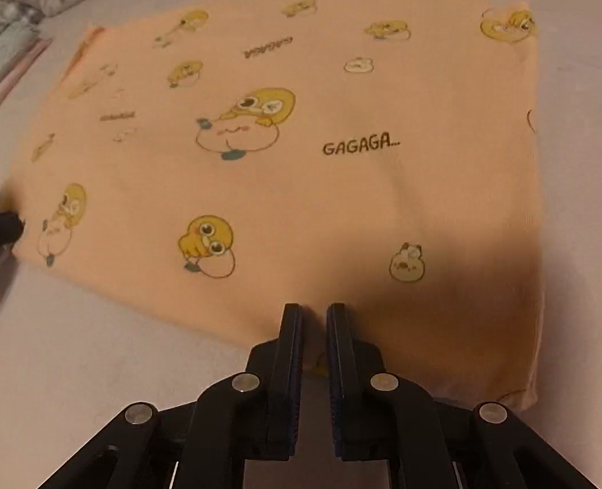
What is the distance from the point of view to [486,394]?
0.302ft

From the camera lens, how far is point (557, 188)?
0.114 metres

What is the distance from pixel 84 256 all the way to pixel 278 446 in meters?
0.151

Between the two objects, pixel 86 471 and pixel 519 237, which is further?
pixel 519 237

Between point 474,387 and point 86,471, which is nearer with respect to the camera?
point 86,471

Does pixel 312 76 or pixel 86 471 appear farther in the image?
pixel 312 76

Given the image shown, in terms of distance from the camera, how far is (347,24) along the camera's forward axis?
178 mm

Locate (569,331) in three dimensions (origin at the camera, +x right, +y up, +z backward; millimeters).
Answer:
(90, -30, -93)

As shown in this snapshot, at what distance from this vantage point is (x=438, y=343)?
0.102m

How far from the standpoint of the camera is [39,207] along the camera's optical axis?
19.6 cm

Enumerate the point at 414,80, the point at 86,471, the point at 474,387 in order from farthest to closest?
the point at 414,80, the point at 474,387, the point at 86,471

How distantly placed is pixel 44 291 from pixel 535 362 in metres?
0.236

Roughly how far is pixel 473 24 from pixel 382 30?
54mm

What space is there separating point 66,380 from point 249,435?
0.422 feet

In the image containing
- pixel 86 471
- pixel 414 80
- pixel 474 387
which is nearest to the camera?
pixel 86 471

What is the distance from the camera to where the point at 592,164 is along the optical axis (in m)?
0.116

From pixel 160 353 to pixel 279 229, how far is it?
7.0 centimetres

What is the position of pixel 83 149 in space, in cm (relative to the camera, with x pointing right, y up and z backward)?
(-14.8, 6.3, -20.3)

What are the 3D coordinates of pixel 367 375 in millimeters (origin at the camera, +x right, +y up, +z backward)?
(16, -32, -83)

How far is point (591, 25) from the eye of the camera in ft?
0.490

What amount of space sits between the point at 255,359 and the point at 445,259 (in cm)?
6.8

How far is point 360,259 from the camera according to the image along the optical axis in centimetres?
12.0

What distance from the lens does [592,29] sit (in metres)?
0.148
